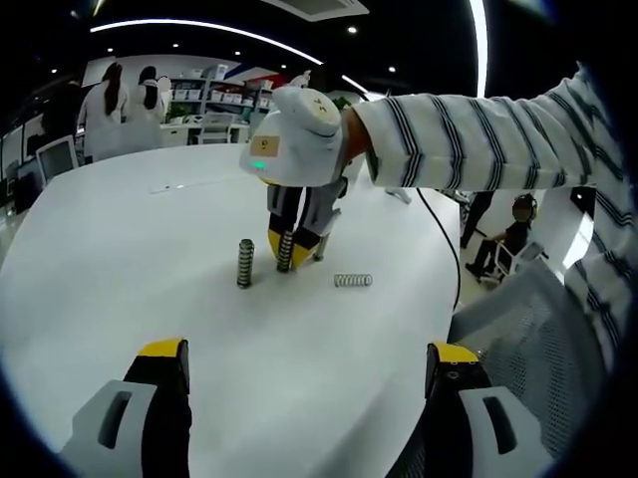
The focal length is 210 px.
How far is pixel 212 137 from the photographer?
2.492m

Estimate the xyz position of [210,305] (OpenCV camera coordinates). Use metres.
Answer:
(-0.106, 0.059, 0.192)

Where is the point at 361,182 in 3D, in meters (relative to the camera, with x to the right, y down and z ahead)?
(0.200, -0.276, 0.847)

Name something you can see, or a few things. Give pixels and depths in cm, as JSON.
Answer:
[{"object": "loose spring", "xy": [353, 281], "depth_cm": 27.5}, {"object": "upright spring", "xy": [286, 251], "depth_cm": 25.2}]

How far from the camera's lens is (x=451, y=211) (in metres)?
1.001

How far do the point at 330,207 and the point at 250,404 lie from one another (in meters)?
0.190

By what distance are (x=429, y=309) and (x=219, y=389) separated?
11.21 inches

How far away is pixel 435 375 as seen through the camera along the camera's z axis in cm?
7.1

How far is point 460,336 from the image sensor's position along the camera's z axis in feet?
0.798

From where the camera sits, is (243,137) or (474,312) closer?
(474,312)

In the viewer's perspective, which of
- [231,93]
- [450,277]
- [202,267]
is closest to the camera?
[202,267]

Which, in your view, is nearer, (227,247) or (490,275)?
(227,247)

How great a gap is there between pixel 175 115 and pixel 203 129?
783 mm

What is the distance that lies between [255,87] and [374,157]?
14.909 feet

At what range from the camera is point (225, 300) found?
0.668 ft

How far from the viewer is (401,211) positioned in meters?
0.645

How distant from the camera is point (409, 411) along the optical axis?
0.449ft

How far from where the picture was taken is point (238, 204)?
1.298ft
